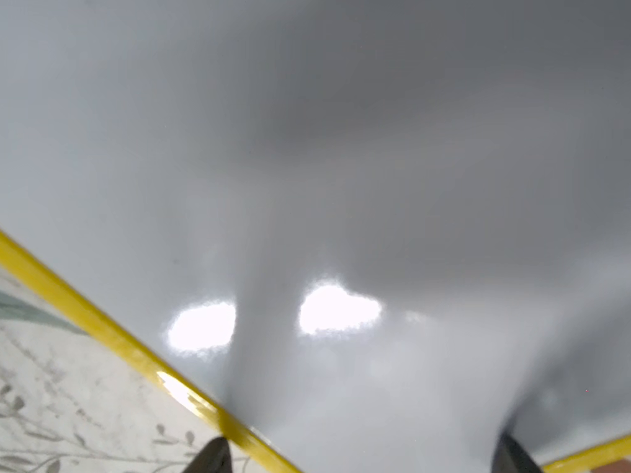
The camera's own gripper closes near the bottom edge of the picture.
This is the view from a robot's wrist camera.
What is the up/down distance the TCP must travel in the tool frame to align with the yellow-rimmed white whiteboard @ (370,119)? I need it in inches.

up 2.9in

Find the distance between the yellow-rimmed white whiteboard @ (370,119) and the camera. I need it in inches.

2.4in

